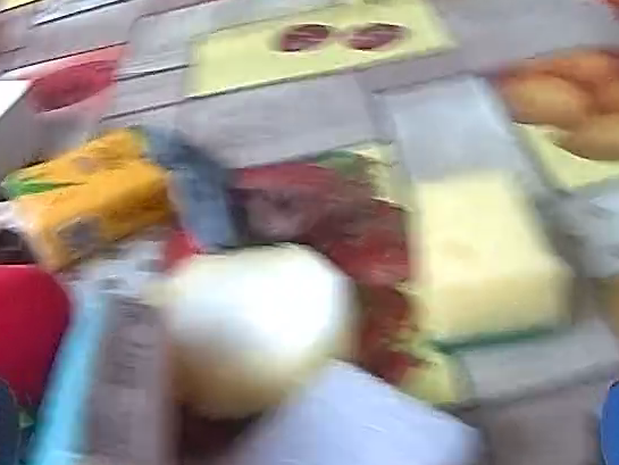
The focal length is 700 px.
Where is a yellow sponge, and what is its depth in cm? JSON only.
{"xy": [490, 274], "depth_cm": 20.6}
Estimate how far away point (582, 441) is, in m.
0.181
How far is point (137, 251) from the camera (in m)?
0.293
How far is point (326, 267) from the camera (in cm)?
23.1
